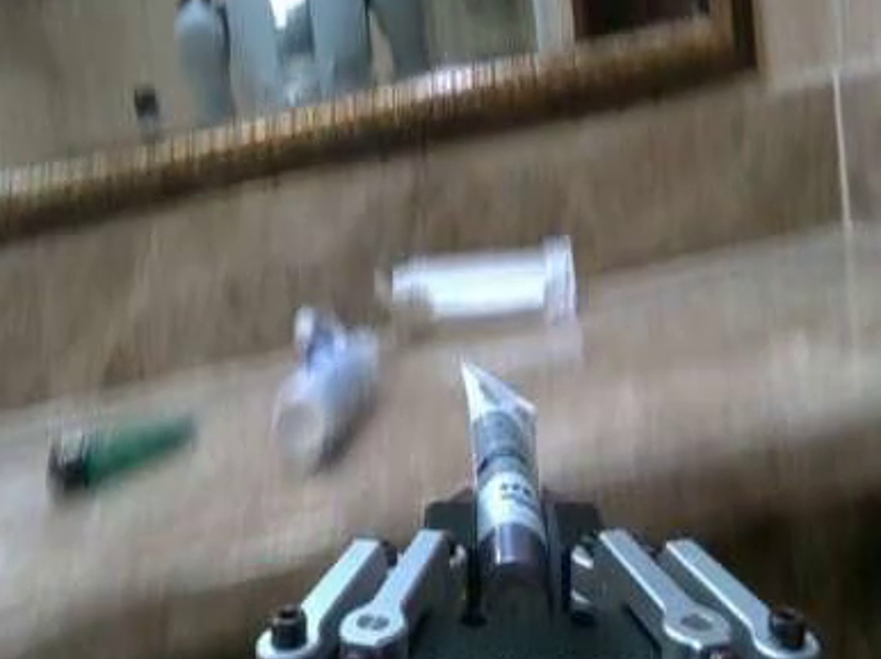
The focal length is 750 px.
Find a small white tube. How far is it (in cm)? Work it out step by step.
Location: (494, 283)
Edge pixels: (389, 304), (574, 278)
Apparent span = √((574 - 389)² + (304 - 278)²) = 187 px
Actual span ≈ 17.6 cm
Distance = focal length · actual span / apparent span = 750 · 17.6 / 187 = 70.6 cm
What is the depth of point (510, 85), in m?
0.72
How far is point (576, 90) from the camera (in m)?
0.73
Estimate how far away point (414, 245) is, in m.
0.74
